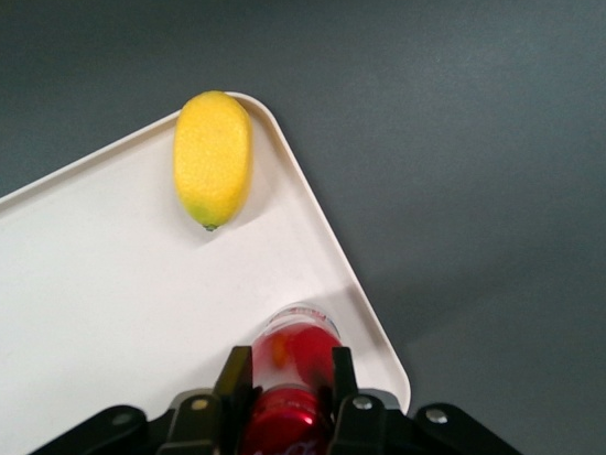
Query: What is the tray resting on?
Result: A plain dark grey surface
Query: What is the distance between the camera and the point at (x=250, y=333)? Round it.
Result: Maybe 30 cm.
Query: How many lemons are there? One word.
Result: One
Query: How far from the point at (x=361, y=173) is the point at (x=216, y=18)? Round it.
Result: roughly 15 cm
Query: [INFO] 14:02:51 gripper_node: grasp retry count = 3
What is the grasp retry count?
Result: 3 retries
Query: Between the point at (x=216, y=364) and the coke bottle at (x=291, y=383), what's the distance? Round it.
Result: It comes to 18 cm.
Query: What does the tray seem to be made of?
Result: Smooth, off-white plastic
